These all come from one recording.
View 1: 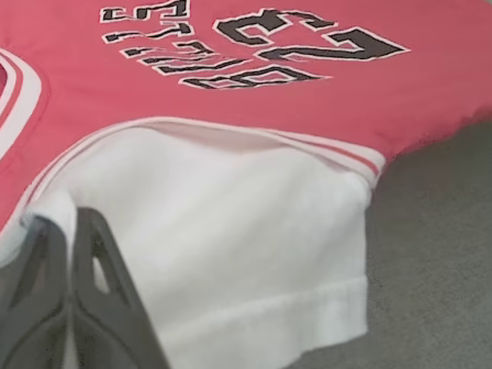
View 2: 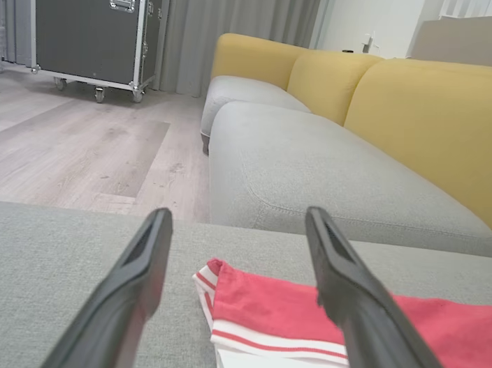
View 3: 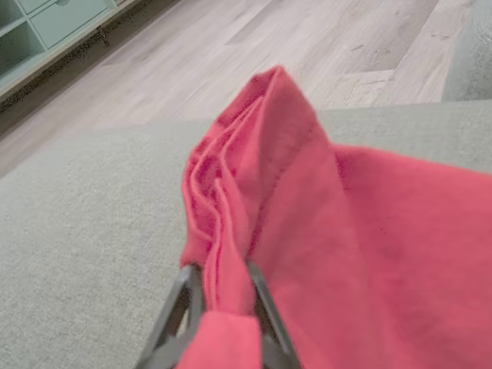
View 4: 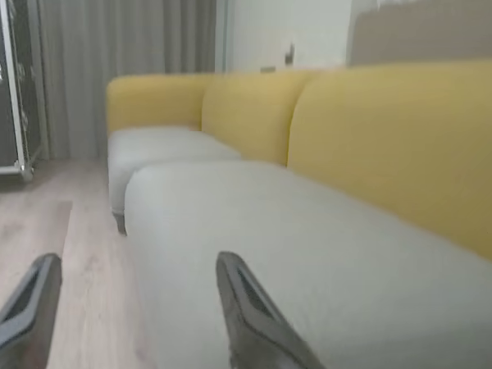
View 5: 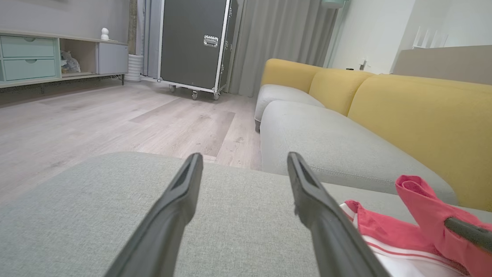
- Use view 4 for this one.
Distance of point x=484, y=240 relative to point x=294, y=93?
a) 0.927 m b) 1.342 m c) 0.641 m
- a)
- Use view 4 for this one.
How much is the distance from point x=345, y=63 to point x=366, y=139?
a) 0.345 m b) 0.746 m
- b)
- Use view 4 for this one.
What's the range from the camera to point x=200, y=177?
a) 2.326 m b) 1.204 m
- b)
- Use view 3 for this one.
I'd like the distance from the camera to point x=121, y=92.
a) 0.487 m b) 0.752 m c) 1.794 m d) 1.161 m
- c)
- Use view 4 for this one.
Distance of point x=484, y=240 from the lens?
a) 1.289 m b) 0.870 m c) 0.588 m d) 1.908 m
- b)
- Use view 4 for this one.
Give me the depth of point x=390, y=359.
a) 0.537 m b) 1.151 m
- a)
